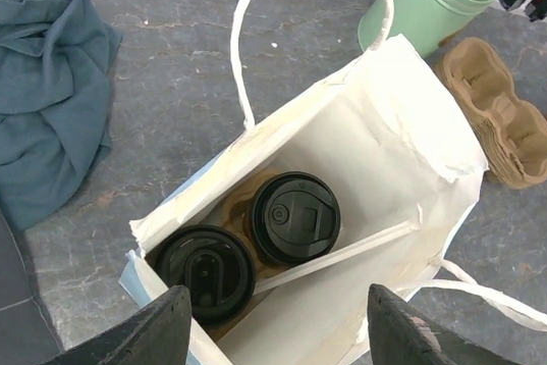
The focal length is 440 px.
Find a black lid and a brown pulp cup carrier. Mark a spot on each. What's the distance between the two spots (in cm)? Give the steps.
Black lid: at (295, 217), depth ≈ 40.0 cm
Brown pulp cup carrier: at (511, 128), depth ≈ 61.9 cm
Gap across the image ≈ 34.0 cm
Depth gap = 61.9 - 40.0 = 21.9 cm
Distance = √(gap across the image² + depth gap²) = √(34.0² + 21.9²) = 40.4 cm
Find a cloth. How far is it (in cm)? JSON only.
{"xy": [10, 52], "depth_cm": 39.5}
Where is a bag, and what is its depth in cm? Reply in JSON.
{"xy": [373, 132], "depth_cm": 35.3}
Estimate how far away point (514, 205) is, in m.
0.658
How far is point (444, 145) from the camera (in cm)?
30.7
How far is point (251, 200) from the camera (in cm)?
42.9
